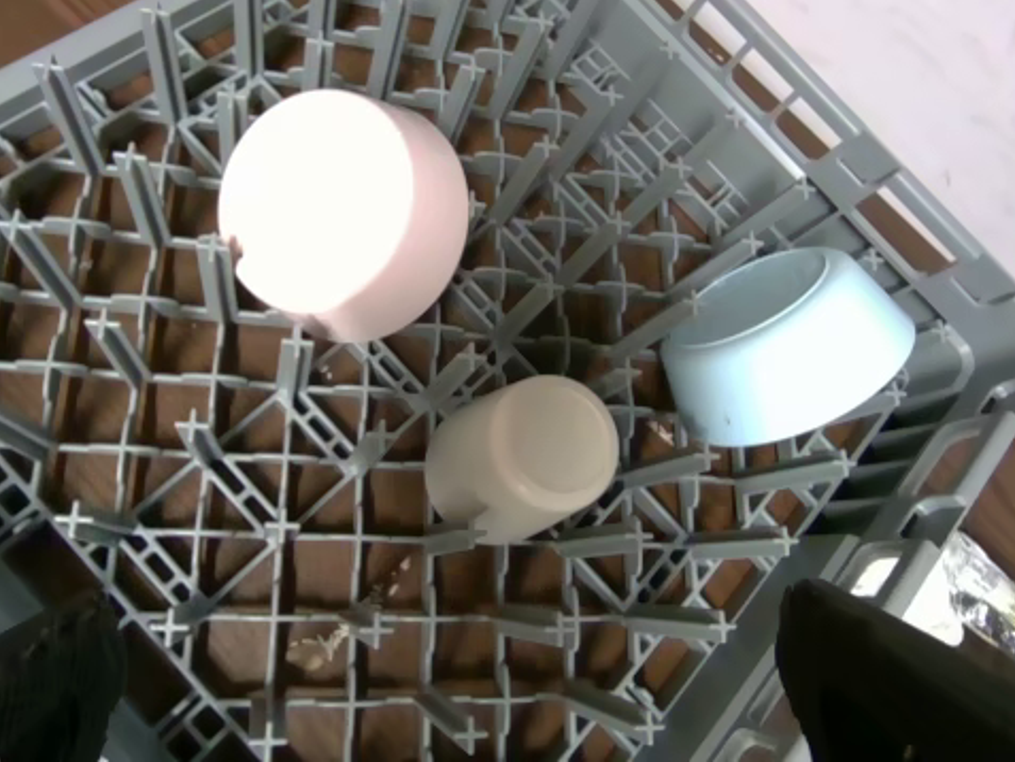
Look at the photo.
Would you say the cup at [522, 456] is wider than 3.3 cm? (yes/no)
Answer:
Yes
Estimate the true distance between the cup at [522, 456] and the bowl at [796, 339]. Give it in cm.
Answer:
About 13.5 cm
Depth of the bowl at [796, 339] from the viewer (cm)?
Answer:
About 30.1 cm
